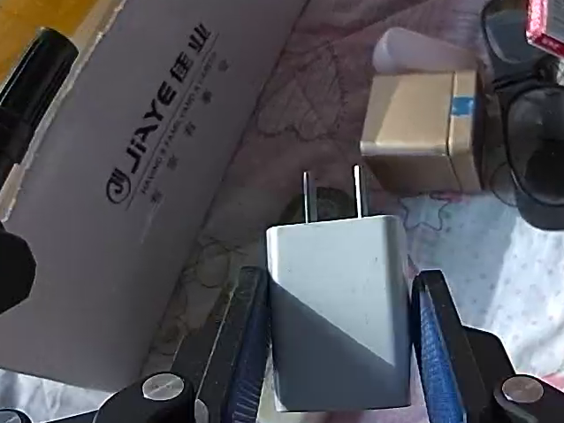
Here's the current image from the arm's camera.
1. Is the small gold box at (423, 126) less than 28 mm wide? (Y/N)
N.
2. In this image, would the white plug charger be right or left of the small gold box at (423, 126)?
Left.
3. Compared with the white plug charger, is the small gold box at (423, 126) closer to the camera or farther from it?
Farther.
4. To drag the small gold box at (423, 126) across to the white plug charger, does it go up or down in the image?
Down.
